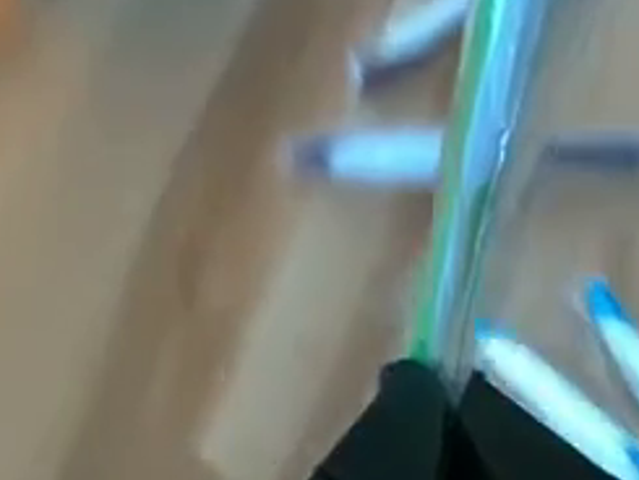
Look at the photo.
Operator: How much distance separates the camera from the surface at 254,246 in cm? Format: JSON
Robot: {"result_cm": 25.9}
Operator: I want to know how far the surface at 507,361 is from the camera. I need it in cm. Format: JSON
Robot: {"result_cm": 24.2}
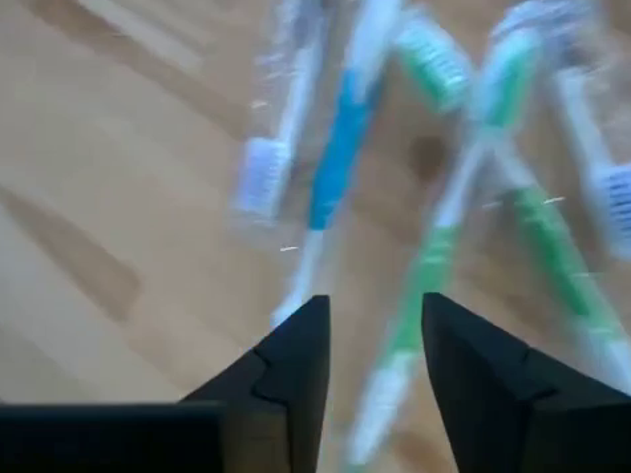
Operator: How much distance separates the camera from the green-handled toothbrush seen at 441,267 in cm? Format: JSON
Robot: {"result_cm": 15.6}
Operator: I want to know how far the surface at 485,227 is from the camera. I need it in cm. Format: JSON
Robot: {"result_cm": 15.1}
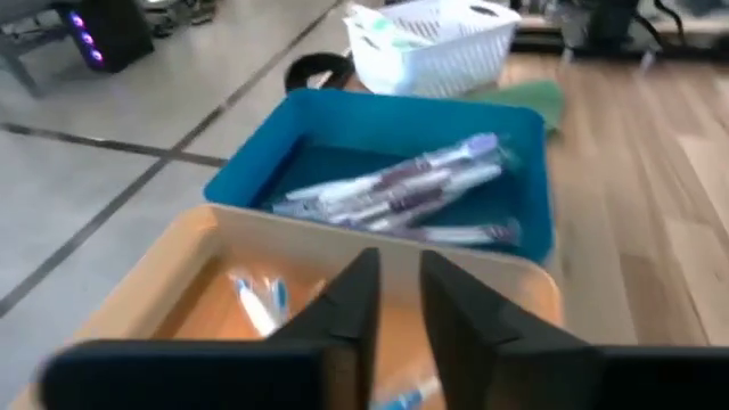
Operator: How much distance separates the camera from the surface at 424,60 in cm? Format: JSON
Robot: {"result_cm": 42.2}
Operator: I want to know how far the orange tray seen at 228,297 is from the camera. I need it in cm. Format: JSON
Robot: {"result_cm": 28.5}
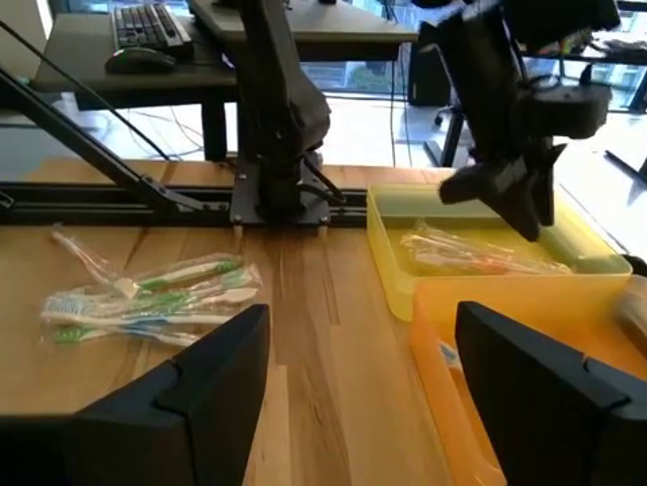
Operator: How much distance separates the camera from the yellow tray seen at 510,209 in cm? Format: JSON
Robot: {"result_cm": 38.9}
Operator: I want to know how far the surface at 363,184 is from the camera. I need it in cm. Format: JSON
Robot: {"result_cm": 66.9}
